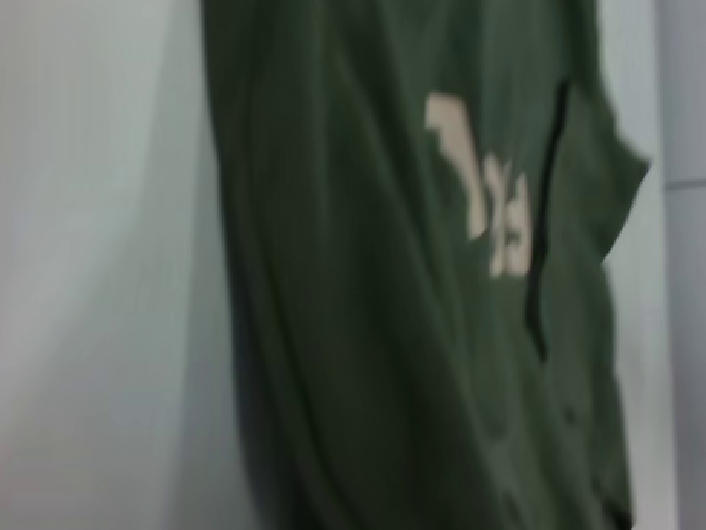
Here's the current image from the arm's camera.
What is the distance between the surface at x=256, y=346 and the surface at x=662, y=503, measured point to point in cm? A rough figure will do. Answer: 63 cm.
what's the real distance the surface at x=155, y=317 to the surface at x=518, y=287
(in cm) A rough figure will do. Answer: 25 cm.
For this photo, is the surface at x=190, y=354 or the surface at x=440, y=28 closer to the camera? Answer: The surface at x=190, y=354.
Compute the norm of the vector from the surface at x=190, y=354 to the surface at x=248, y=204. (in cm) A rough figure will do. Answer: 4 cm.
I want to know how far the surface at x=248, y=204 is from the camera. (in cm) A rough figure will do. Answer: 21 cm.
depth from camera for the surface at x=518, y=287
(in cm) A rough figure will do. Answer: 40 cm.
